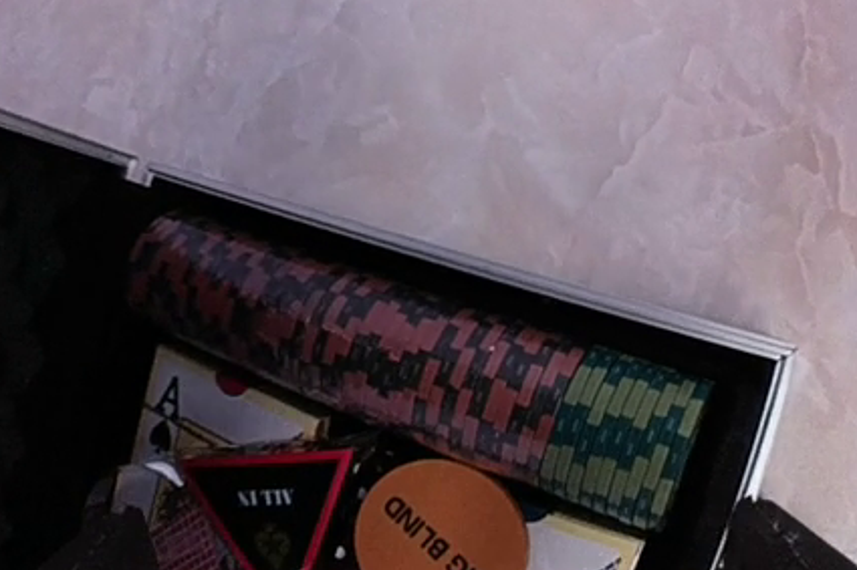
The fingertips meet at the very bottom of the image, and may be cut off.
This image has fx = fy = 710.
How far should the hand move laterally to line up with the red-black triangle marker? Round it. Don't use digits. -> Left five centimetres
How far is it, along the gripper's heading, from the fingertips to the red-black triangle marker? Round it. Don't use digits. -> Seven centimetres
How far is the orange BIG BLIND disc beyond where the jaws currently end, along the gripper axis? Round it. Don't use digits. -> Six centimetres
